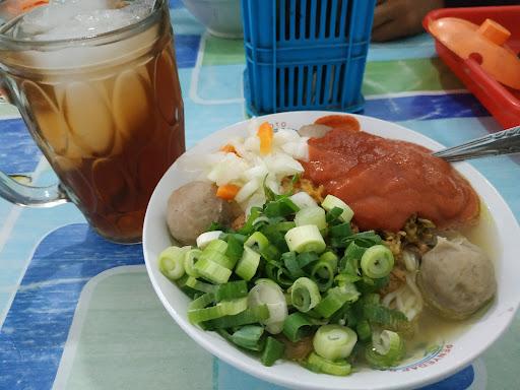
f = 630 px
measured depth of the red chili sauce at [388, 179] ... 33.1 centimetres
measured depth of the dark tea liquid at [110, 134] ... 33.2 centimetres
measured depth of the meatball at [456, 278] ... 29.5 centimetres
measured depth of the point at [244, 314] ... 28.7 centimetres
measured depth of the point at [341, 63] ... 45.5 centimetres
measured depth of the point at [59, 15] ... 32.9 centimetres
